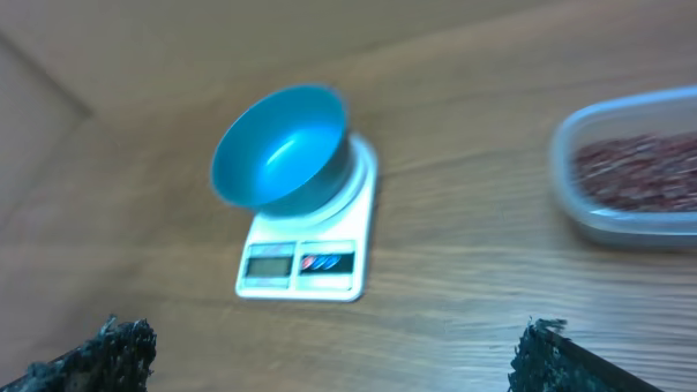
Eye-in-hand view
<question>Which way should the end effector shift to line up with the white scale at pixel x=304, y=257, left or right? Tell me briefly.</question>
<answer>Confirmed: left.</answer>
<question>Along the direction of approach, how far does the white scale lie ahead of the tips? Tell me briefly.</question>
<answer>Around 280 mm forward.</answer>
